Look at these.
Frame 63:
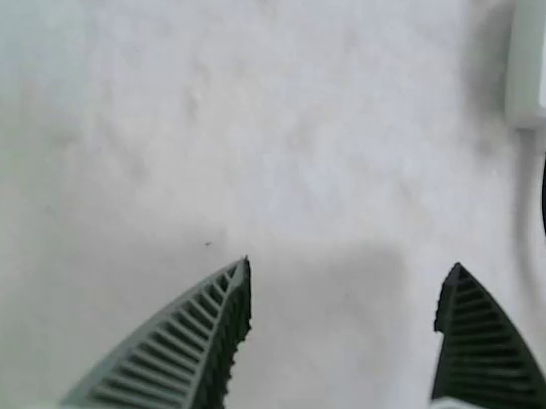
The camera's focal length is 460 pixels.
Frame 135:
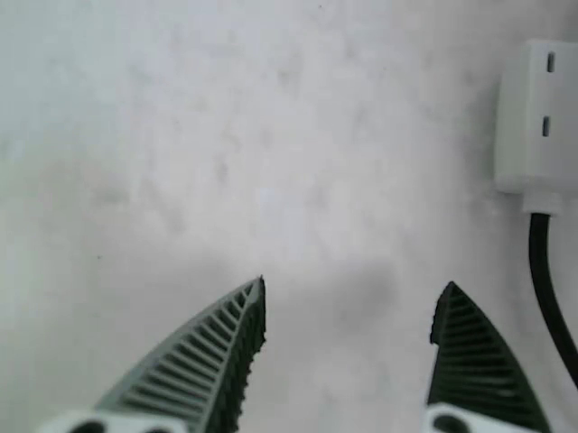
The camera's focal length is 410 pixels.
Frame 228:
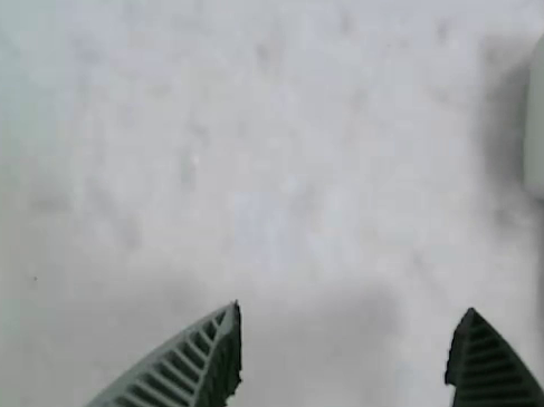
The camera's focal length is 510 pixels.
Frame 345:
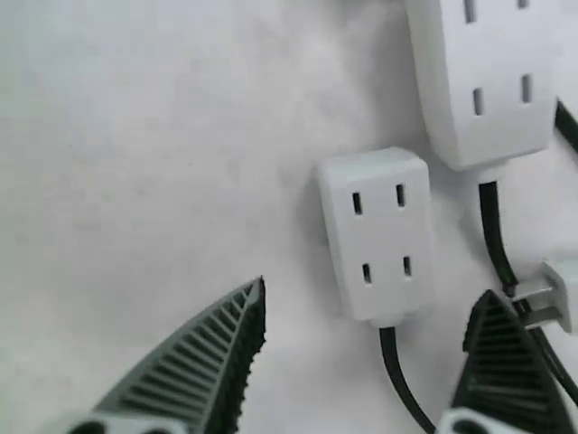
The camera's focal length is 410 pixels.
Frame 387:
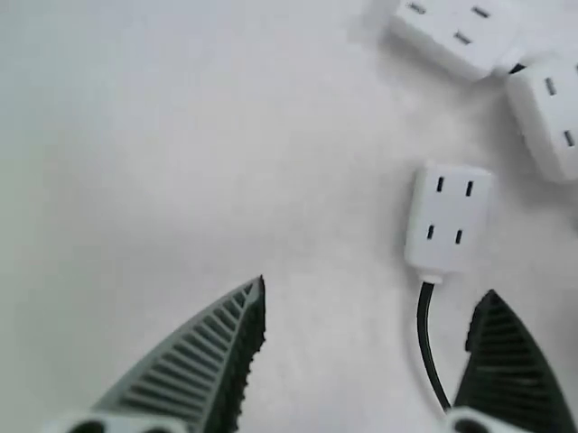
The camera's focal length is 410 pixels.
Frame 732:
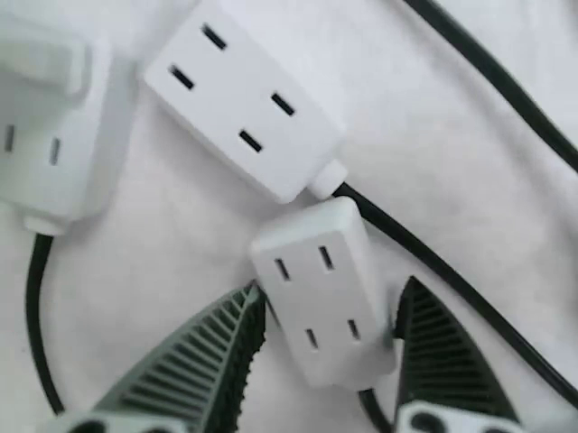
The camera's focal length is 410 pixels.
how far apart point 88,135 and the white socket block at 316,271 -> Straight line: 64mm.
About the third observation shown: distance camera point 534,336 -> The camera is 130mm from point 534,336.
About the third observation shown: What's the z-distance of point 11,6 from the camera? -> The camera is 156mm from point 11,6.
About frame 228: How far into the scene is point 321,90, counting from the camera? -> It's about 145mm away.
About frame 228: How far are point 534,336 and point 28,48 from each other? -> 163mm
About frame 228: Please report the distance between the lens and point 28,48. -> Depth: 153mm.
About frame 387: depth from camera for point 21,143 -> About 203mm.
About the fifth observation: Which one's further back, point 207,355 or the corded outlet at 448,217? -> Probably the corded outlet at 448,217.
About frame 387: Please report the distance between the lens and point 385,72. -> Looks like 169mm.
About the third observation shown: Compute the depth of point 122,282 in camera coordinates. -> 140mm.
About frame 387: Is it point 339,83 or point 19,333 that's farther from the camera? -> Point 19,333 is the farther one.
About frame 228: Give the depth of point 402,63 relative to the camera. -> Close to 145mm.
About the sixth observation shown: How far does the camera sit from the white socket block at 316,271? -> About 100mm.
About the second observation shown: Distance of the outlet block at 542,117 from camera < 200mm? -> Yes
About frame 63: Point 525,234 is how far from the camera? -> Close to 124mm.
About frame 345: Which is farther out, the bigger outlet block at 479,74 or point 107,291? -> point 107,291
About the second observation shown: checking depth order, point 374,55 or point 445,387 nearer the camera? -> Should be point 445,387.
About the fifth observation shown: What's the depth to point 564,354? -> Estimated at 187mm.
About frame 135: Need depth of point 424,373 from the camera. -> It's roughly 127mm from the lens.
